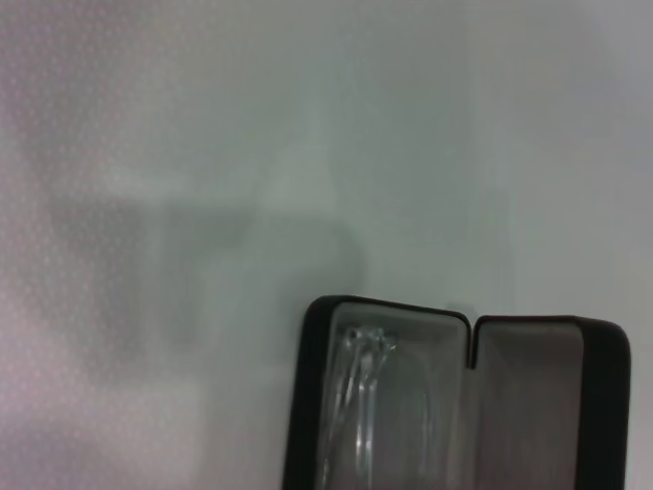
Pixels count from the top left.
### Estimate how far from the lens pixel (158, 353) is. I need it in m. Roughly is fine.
0.16 m

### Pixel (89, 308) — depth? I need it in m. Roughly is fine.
0.15 m

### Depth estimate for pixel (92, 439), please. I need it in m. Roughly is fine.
0.15 m

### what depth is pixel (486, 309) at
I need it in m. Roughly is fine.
0.24 m

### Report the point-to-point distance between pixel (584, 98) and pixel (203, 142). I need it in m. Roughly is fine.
0.20 m

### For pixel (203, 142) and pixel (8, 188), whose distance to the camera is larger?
pixel (203, 142)

